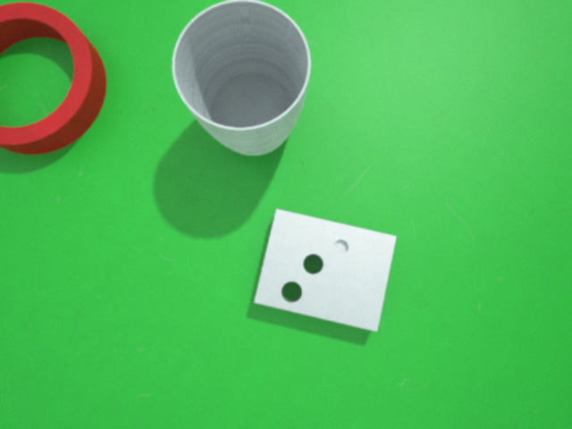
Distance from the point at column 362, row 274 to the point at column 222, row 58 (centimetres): 16
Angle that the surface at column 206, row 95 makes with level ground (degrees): 81
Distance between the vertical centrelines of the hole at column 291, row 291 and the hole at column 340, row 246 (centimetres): 4
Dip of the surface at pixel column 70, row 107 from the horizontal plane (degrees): 0
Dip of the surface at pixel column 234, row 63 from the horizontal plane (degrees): 81
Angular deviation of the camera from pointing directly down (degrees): 8
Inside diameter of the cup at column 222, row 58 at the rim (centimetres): 7
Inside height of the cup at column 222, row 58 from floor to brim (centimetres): 8
